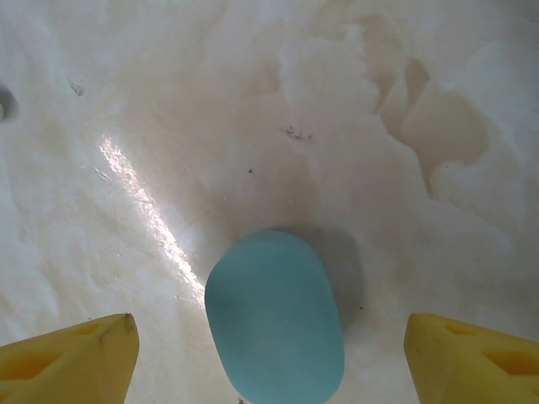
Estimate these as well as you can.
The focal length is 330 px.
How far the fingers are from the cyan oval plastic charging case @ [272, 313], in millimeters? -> 7 millimeters.
